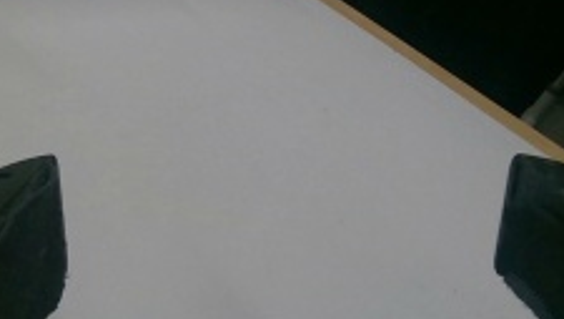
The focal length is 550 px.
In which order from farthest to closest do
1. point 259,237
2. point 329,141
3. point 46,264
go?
1. point 329,141
2. point 259,237
3. point 46,264

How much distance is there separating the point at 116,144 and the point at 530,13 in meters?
1.890

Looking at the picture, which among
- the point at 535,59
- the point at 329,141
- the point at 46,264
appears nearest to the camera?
the point at 46,264

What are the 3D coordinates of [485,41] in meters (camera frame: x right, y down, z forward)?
(0.702, -0.412, 1.959)

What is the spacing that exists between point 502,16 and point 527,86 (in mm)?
253

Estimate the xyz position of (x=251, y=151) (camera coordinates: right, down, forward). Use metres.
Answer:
(-0.017, -0.004, 0.298)

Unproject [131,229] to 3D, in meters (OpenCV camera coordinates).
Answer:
(-0.063, 0.029, 0.222)

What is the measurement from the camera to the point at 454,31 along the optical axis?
78.46 inches

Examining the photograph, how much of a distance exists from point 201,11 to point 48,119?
0.194 meters

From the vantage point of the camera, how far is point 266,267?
0.237 meters

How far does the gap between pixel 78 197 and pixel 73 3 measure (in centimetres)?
17.7

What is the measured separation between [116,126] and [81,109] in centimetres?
2.0

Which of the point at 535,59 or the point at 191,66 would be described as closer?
the point at 191,66

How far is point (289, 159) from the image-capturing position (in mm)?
307

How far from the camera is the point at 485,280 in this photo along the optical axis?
29.5 centimetres

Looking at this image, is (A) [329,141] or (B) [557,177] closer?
(B) [557,177]

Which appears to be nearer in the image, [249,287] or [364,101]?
[249,287]

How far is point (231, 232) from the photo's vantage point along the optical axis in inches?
9.66

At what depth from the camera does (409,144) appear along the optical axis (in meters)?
0.379

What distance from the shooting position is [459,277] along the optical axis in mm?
289

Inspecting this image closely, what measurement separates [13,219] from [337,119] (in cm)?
30.4

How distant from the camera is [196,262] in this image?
22.3 cm

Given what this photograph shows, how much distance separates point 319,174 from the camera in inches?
12.17
